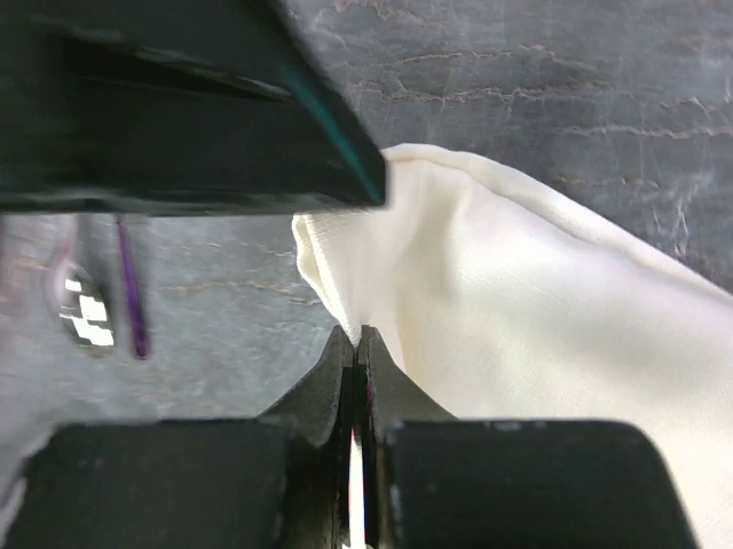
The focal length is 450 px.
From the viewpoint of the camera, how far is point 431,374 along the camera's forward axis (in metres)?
0.17

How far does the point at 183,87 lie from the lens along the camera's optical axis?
0.261 ft

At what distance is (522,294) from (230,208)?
107mm

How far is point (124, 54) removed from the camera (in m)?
0.07

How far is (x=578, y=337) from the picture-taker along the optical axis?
15.0 cm

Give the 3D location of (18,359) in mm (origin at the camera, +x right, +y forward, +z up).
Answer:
(-246, 315, -60)

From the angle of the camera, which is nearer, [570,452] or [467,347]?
[570,452]

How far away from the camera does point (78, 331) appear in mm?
279

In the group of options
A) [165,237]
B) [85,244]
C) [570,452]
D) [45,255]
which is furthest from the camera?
[45,255]

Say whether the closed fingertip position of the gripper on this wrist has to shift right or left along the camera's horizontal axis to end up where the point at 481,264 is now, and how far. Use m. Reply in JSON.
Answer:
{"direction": "right", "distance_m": 0.043}

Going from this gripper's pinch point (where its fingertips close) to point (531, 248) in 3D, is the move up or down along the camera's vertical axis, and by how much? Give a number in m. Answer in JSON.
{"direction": "up", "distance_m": 0.030}

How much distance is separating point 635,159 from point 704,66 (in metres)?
0.03

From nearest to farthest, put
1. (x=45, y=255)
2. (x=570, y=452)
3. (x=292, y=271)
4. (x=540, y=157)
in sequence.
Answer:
(x=570, y=452) < (x=540, y=157) < (x=292, y=271) < (x=45, y=255)

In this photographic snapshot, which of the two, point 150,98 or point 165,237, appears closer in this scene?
point 150,98

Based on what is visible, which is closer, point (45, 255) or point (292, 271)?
point (292, 271)

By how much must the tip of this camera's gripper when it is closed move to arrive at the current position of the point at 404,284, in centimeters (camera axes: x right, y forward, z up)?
(1.7, 1.5, 1.8)

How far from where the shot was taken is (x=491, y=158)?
0.557 feet

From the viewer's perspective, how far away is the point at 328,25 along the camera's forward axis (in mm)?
202

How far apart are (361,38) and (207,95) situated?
13.5 cm

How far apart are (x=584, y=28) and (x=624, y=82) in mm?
25

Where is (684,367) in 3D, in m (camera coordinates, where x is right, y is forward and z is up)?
(0.100, 0.138, -0.029)

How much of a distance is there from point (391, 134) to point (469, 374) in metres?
0.10

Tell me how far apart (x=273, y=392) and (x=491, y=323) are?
0.11 meters

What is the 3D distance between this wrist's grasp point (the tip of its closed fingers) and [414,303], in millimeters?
28

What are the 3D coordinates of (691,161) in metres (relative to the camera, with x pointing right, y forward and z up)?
(0.105, 0.142, 0.036)

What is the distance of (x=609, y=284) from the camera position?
14.6 cm

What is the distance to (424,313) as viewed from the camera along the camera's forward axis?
6.54 inches
